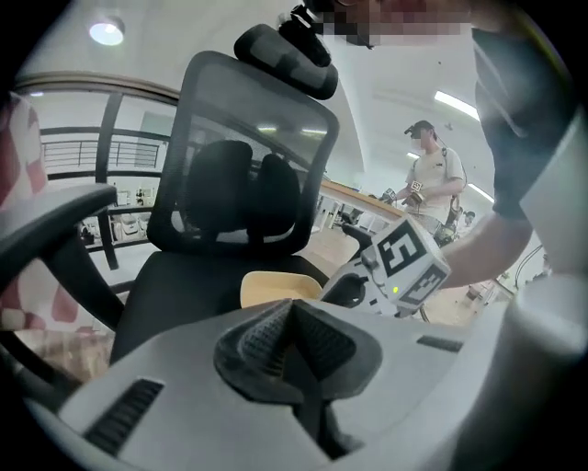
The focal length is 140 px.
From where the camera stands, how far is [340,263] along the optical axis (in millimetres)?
1654

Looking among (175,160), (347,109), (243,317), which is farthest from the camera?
(347,109)

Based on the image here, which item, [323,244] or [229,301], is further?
[323,244]

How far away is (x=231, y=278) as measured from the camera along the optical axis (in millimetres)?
300

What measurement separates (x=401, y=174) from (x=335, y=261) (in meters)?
4.833

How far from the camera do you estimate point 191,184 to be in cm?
25.5

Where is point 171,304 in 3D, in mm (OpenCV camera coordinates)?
(-207, 124, 175)

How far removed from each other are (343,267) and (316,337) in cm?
17.2

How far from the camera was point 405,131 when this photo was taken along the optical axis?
9.113 ft

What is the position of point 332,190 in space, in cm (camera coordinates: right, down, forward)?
(20.3, -20.8, 67.9)

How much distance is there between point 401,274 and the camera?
11.9cm

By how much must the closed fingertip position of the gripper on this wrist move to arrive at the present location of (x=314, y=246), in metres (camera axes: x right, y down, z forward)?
(0.304, 0.152, 1.811)

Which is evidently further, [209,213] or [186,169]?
[209,213]

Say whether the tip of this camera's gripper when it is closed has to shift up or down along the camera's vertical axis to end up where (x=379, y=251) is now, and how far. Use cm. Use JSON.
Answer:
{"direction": "up", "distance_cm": 2.8}

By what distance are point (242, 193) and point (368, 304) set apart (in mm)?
347

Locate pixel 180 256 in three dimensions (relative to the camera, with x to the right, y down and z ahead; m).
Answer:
(-0.275, 0.061, 0.283)

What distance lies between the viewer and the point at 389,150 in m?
4.032

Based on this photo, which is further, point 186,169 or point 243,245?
point 243,245

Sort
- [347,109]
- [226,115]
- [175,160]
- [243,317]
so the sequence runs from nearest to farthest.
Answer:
1. [243,317]
2. [175,160]
3. [226,115]
4. [347,109]

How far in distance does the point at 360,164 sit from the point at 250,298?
5949 mm

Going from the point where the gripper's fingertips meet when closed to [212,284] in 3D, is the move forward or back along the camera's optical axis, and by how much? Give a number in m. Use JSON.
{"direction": "forward", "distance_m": 0.151}

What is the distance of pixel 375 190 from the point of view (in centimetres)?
478.2

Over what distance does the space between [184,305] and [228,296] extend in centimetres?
8.7

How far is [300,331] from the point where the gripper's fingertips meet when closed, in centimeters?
2.9

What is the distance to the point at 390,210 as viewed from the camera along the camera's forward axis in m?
0.549

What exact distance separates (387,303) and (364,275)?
0.179ft

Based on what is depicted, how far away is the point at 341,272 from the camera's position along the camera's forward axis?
228mm
